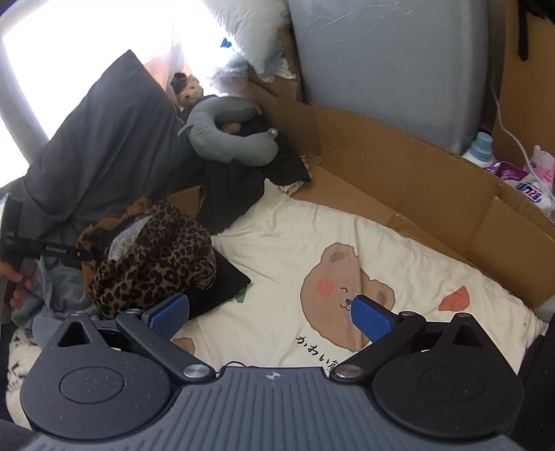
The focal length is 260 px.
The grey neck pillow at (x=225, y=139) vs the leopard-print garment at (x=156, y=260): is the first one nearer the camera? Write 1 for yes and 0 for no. 0
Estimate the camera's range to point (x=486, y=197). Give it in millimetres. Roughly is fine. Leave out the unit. 367
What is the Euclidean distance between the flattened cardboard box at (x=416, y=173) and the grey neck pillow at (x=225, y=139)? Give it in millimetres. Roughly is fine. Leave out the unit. 487
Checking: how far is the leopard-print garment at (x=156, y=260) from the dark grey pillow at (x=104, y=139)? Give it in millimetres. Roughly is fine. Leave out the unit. 402
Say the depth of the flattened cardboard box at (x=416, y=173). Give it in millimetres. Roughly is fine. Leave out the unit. 500
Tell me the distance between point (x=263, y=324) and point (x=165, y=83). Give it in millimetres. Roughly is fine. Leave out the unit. 749
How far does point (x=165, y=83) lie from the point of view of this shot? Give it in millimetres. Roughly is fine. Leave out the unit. 655
